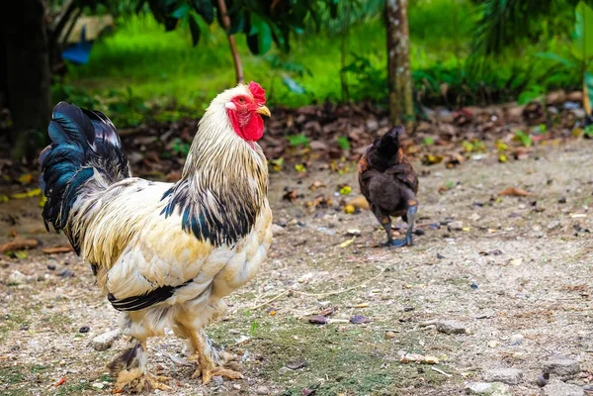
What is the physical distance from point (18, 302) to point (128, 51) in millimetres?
12513

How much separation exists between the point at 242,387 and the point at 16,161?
6073mm

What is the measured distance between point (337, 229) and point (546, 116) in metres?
4.36

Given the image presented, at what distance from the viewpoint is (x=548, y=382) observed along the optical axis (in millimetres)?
3869

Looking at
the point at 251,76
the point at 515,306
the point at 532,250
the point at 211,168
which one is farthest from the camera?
the point at 251,76

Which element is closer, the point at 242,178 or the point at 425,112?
the point at 242,178

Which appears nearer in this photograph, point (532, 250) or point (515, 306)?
point (515, 306)

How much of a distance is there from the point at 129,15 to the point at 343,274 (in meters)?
12.5

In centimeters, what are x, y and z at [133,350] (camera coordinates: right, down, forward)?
(-94, 88, 439)

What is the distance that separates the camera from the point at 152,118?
36.2 feet

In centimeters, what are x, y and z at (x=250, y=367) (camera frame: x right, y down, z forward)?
(-27, 100, 452)

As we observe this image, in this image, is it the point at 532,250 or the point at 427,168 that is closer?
the point at 532,250

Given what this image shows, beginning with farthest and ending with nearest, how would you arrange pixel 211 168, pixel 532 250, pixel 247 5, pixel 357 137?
pixel 357 137
pixel 247 5
pixel 532 250
pixel 211 168

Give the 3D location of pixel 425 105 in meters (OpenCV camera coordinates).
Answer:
(1.84, -1.32, 10.91)

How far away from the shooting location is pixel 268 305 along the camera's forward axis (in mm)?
5391

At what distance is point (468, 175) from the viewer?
8.03 m

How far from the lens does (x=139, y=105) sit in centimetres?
1178

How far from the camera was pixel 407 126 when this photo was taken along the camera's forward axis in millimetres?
9859

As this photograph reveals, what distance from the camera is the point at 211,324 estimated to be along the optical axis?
518 cm

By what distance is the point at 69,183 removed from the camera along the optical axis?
457cm

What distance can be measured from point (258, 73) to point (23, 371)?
9.83 metres

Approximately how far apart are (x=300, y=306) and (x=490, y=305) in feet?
4.22

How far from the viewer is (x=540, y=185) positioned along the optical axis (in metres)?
7.38
